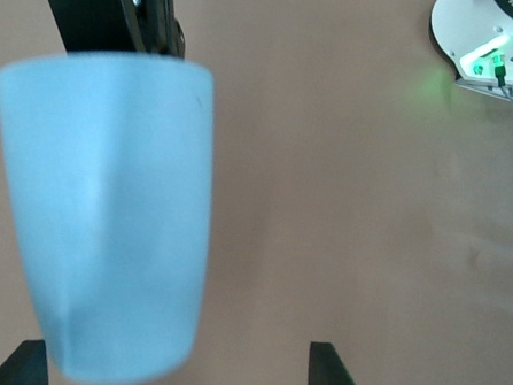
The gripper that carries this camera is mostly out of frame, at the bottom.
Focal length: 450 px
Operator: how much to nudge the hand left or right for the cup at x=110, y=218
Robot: Left 0.7 in.
